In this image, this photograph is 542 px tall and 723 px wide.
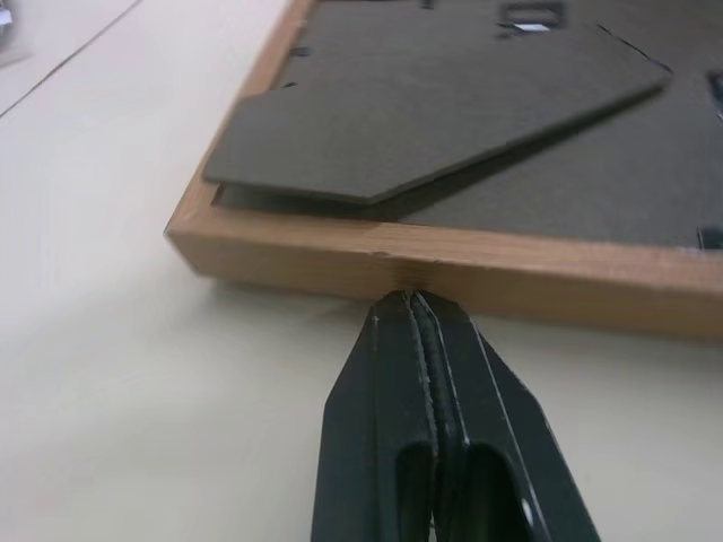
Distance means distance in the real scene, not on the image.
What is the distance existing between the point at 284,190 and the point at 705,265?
0.082m

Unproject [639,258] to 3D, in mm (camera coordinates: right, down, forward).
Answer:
(52, -3, 82)

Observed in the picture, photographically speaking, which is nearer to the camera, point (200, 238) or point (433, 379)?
point (433, 379)

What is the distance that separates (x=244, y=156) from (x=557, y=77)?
0.260 ft

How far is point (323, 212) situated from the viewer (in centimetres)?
9.9

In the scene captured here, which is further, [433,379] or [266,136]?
[266,136]

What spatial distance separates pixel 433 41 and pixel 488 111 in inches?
1.91

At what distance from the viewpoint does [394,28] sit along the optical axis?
0.481ft

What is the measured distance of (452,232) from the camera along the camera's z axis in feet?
0.295

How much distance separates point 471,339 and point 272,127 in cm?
7.2

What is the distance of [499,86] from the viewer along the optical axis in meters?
0.108

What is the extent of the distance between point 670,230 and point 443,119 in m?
0.053

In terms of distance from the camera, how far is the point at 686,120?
0.105 meters

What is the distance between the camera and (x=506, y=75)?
111mm

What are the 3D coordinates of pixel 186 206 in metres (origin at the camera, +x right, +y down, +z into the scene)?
(-0.042, -0.016, 0.108)

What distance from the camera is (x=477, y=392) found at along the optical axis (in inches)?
2.45

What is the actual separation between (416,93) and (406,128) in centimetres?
1.4

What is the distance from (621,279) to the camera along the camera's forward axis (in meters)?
0.081

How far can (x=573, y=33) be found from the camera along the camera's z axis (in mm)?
120

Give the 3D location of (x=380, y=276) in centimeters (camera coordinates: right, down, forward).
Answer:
(0.4, 0.1, 9.5)
